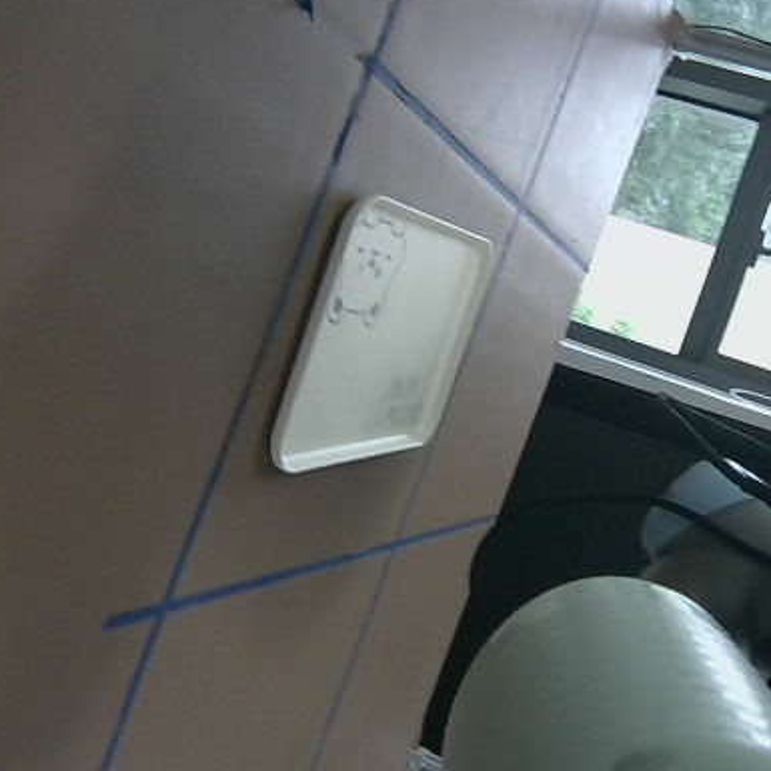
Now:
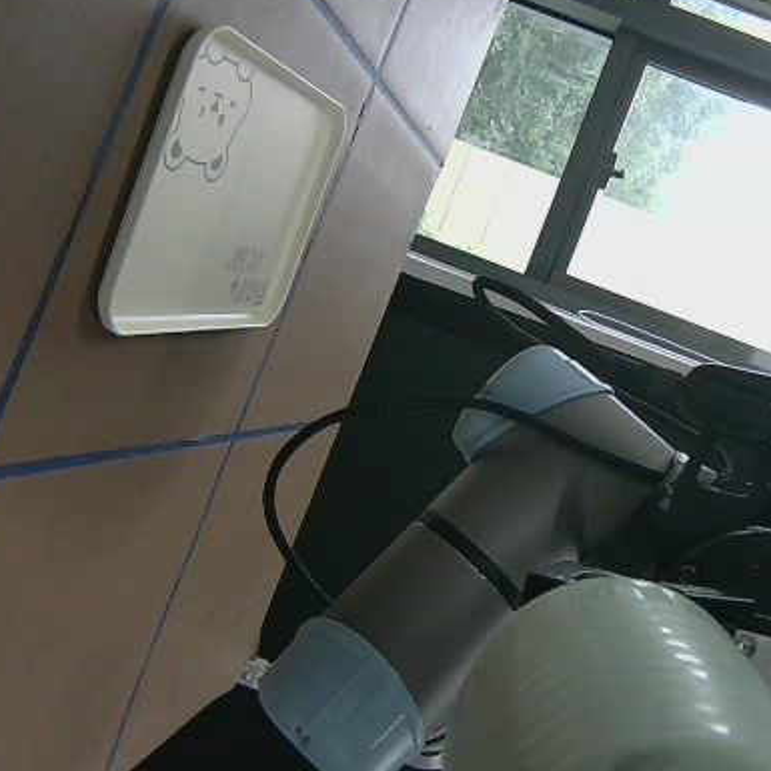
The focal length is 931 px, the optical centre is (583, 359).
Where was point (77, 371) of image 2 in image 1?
[253, 507]
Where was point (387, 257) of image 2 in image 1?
[536, 362]
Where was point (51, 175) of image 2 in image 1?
[230, 346]
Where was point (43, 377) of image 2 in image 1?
[224, 517]
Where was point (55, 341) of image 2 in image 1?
[234, 485]
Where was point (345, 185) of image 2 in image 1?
[494, 305]
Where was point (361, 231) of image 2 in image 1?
[511, 343]
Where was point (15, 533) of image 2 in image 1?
[200, 654]
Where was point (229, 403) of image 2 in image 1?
[389, 516]
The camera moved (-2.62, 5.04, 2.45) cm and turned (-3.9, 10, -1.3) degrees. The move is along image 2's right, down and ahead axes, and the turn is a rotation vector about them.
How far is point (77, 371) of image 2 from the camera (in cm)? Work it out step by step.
Match in image 1: (253, 507)
Lens distortion: small
With the camera's turn undone = (253, 507) rotated by (3.9, -10, 1.3) degrees = (57, 442)
Shift in y = 442 - 371 = 71 px
Pixels from centre = 442 - 359 = 83 px
Depth = (focal length * move down - pixels from centre * move ahead) / shift = (931 * 5.04 - 83 * 2.45) / 71 = (4692.24 - 203.35) / 71 = 4488.89 / 71 = 63.2 cm
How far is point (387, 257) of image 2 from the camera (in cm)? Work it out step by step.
Match in image 1: (536, 362)
Lens distortion: small
With the camera's turn undone = (536, 362) rotated by (3.9, -10, 1.3) degrees = (370, 295)
Shift in y = 295 - 257 = 38 px
Pixels from centre = 295 - 359 = -64 px
Depth = (focal length * move down - pixels from centre * move ahead) / shift = (931 * 5.04 - (-64) * 2.45) / 38 = (4692.24 - (-156.8)) / 38 = 4849.04 / 38 = 127.6 cm
